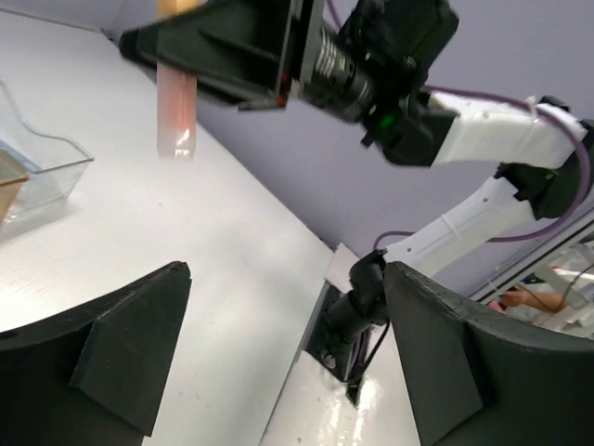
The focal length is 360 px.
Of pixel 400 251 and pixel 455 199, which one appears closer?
pixel 400 251

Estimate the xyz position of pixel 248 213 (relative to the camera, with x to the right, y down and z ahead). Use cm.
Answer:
(-9.5, -2.8, 67.7)

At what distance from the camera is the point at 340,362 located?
1.775 ft

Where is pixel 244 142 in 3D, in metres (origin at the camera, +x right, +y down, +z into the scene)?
(-0.127, -0.198, 0.840)

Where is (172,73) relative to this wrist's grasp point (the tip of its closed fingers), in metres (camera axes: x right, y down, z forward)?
(-0.062, -0.098, 0.041)

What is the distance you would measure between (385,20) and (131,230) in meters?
0.361

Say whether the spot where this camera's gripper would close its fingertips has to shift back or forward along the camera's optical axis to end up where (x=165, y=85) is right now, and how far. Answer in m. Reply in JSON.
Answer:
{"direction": "forward", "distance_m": 0.041}

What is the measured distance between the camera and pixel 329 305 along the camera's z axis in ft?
2.075

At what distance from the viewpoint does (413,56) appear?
0.936 feet

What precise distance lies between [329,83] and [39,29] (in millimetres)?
618

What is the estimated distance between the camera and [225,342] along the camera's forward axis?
1.405 feet

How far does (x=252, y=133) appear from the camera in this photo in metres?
0.829

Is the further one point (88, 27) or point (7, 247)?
point (88, 27)

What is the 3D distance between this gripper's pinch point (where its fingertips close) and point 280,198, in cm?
72.1

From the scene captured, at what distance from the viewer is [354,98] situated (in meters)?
0.292

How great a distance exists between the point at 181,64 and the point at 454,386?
0.619ft

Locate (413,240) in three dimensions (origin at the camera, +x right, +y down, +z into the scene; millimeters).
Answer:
(162, 17, 515)

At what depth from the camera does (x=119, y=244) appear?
0.418 meters

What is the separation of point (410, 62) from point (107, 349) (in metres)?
0.291

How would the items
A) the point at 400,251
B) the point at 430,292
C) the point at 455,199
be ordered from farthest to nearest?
the point at 455,199 > the point at 400,251 > the point at 430,292

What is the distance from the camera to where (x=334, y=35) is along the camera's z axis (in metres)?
0.266

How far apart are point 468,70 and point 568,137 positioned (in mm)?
354

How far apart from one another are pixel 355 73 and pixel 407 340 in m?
0.228

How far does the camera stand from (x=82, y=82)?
591 mm

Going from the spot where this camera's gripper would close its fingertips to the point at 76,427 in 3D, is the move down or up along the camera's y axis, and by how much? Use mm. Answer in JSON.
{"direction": "down", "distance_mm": 27}

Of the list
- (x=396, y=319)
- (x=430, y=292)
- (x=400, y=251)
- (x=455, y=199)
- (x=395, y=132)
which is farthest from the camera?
(x=455, y=199)

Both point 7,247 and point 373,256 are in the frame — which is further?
point 373,256
